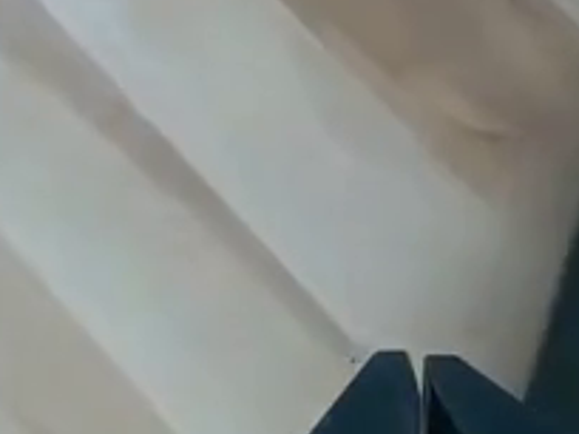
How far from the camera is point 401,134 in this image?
214 millimetres

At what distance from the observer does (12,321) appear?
0.759 feet

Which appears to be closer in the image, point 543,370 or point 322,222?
point 543,370

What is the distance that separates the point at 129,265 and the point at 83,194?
0.02 meters

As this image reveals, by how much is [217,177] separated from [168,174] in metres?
0.01

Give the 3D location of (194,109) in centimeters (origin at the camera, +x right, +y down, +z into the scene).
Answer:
(-2.2, -2.6, 22.6)

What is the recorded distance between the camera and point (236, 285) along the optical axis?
0.22 m

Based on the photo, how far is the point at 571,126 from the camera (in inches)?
8.06

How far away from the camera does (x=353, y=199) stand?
21.5 cm

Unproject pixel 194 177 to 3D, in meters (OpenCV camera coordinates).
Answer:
(-0.022, -0.009, 0.224)

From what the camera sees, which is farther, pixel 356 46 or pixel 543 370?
pixel 356 46

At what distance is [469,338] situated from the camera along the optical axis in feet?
0.68

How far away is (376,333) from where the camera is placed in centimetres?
21.1

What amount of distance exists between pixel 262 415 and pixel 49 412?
5.3cm

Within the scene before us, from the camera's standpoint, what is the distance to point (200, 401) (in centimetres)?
21.9

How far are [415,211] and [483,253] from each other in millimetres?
18

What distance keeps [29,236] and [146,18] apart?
0.06 m

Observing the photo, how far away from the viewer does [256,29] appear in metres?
0.22

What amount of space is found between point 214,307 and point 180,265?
0.01m

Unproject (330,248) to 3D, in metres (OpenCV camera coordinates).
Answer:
(0.010, 0.007, 0.215)
